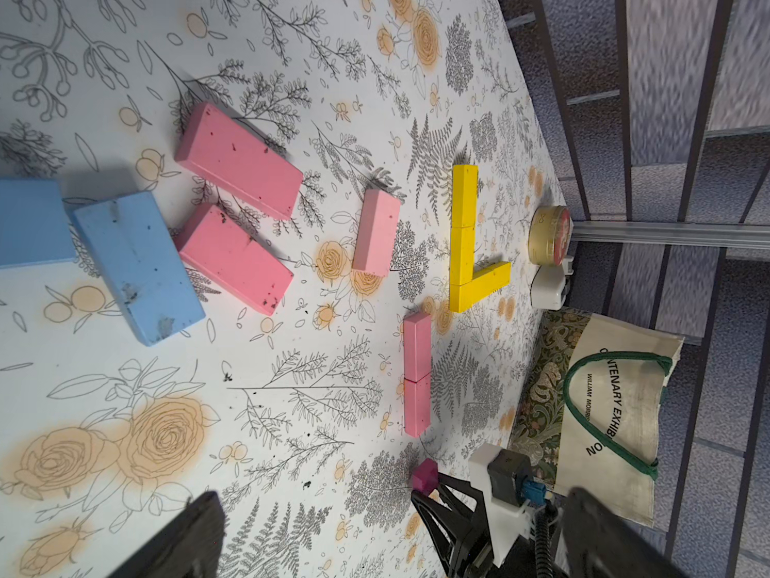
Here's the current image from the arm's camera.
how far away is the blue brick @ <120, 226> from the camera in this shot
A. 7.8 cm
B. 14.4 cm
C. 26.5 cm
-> B
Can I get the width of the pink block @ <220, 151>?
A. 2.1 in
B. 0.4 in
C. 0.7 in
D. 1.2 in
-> D
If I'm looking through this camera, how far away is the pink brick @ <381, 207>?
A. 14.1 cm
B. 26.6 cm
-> B
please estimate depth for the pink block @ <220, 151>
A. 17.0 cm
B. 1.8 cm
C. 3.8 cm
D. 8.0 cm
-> A
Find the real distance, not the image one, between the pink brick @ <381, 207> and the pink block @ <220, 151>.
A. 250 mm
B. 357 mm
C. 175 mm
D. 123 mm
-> D
